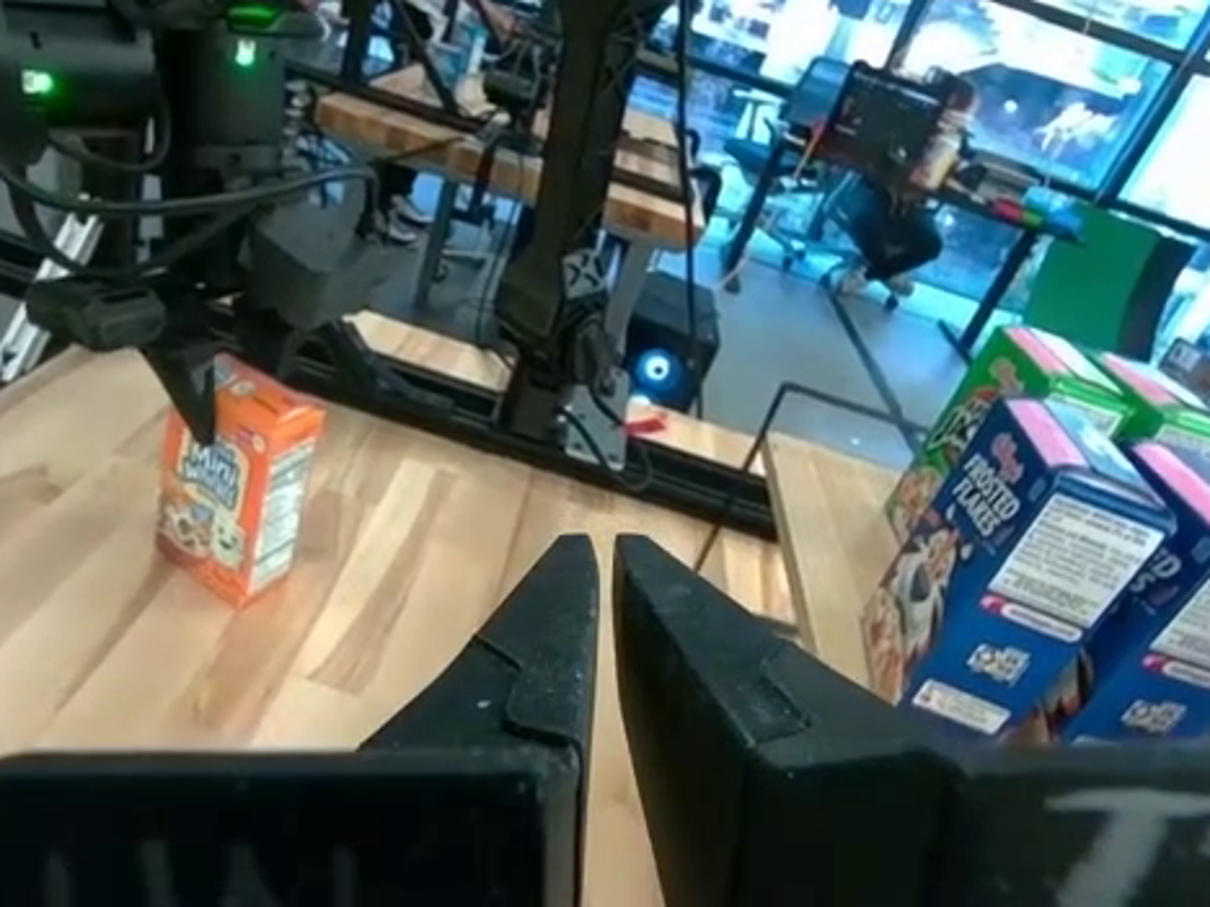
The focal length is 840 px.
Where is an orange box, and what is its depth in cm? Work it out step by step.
Location: (239, 479)
Edge pixels: (160, 465), (304, 497)
Span in the image = sqrt((304 - 160)^2 + (497 - 465)^2) = 148 px
Real span: about 8.2 cm
Depth = focal length * real span / span in the image = 840 * 8.2 / 148 = 46.5 cm
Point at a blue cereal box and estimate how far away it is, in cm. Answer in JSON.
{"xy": [1043, 528], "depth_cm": 27.7}
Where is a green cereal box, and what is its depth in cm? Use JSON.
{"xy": [1025, 365], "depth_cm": 39.5}
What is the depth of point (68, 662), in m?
0.419
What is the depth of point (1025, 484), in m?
0.287
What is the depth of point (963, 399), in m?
0.446
